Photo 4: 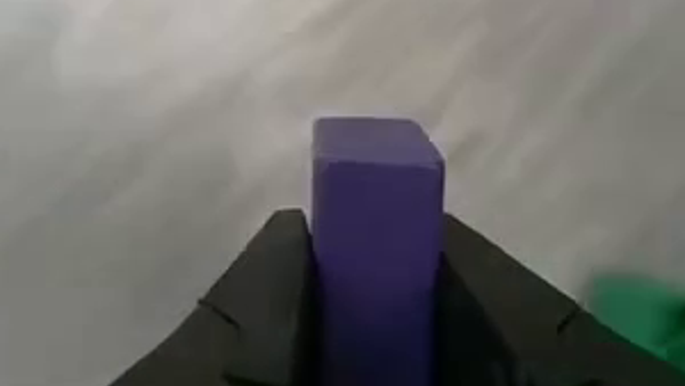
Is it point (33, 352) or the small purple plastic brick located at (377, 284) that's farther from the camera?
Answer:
point (33, 352)
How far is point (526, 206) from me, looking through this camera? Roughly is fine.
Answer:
19 cm
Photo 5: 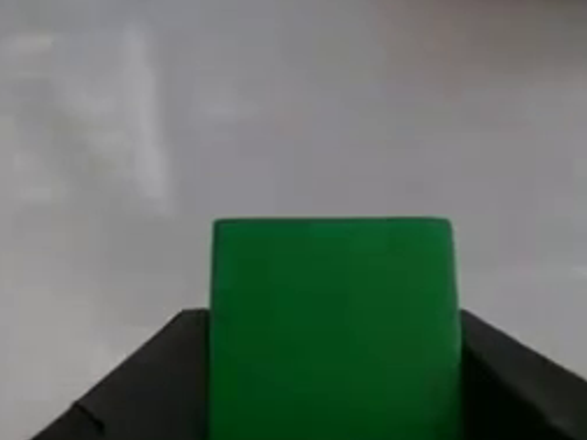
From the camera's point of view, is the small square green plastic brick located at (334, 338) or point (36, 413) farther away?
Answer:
point (36, 413)
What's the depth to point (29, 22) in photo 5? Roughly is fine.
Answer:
22 cm
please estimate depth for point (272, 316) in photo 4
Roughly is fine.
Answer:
7 cm
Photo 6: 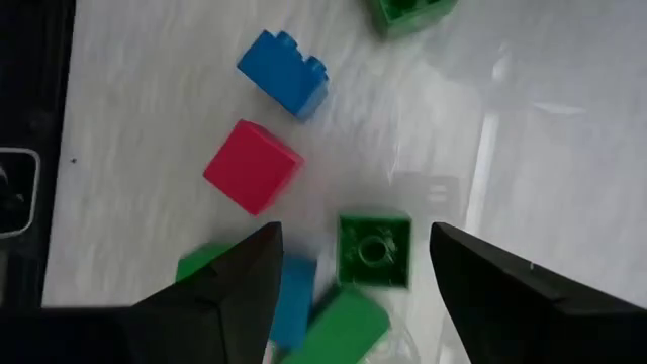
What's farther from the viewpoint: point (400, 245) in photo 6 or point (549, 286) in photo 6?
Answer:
point (400, 245) in photo 6
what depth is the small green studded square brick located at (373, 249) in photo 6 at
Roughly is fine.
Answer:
14 cm
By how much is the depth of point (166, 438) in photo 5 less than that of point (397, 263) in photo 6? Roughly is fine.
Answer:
7 cm
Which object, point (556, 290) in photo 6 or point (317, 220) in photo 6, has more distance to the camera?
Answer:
point (317, 220) in photo 6
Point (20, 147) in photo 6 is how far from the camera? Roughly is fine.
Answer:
16 cm
